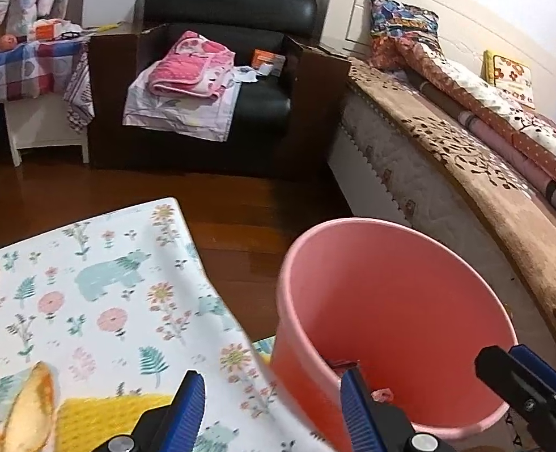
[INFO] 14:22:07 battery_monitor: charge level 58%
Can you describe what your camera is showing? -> A room with a wooden floor, where a large pink bucket stands beside a table with a floral cover, with a dark armchair and a bed behind them.
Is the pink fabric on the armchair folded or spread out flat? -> It is loosely folded in a pile on the seat.
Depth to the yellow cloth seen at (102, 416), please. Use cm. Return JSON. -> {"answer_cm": 16.3}
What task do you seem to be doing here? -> Putting items into a bin
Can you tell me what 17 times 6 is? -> 17 times 6 is 102.
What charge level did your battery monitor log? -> The logged charge level is 58%.
